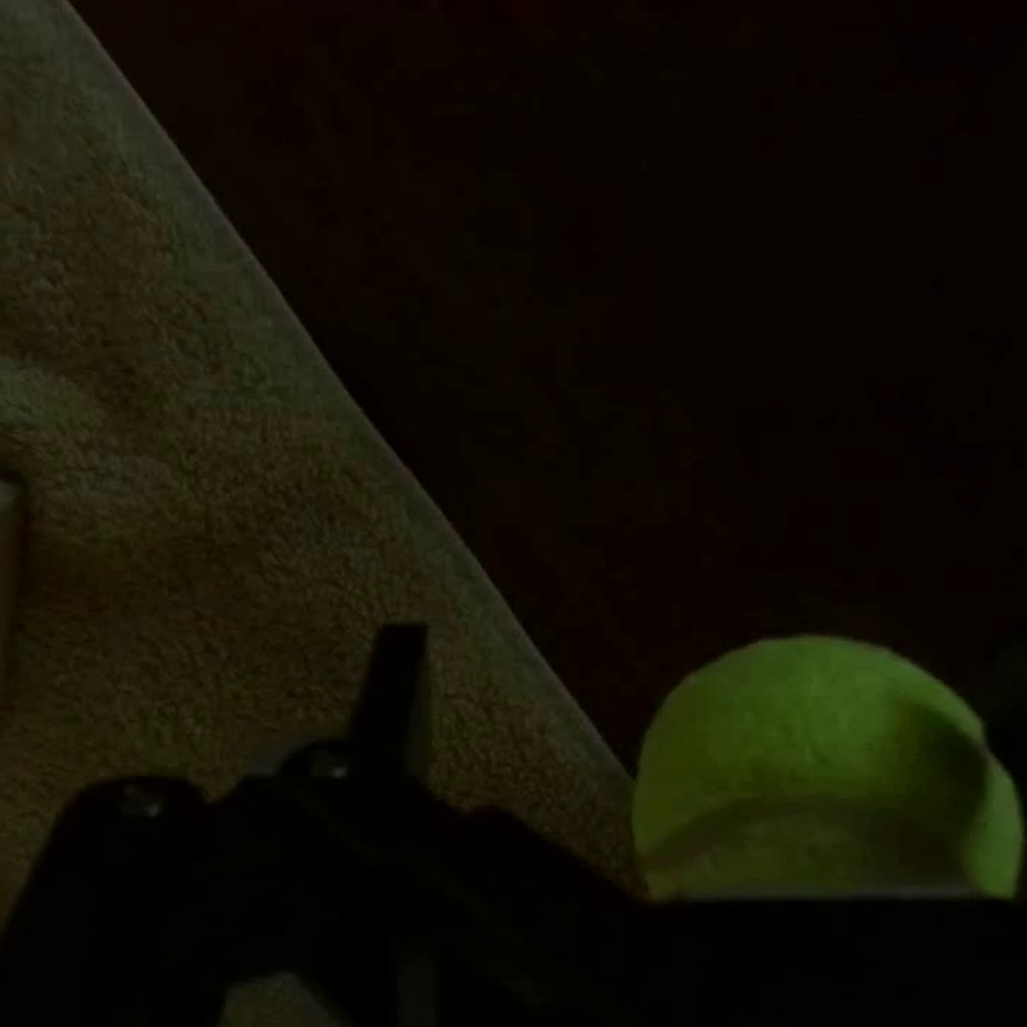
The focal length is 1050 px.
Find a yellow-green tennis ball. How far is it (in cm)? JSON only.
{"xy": [825, 786], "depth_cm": 15.0}
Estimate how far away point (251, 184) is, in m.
0.231
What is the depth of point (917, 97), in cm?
18.8
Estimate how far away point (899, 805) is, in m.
0.148
